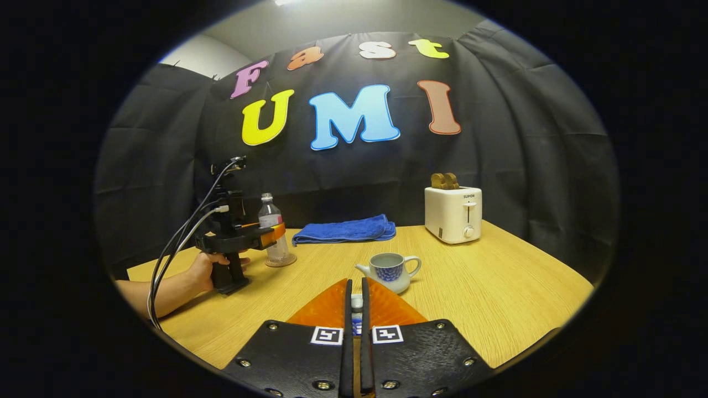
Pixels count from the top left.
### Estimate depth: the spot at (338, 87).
Around 58.9 centimetres

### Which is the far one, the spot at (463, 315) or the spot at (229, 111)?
The spot at (229, 111)

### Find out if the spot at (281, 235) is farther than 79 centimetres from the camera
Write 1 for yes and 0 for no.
0

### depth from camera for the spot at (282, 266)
Around 36.4 centimetres

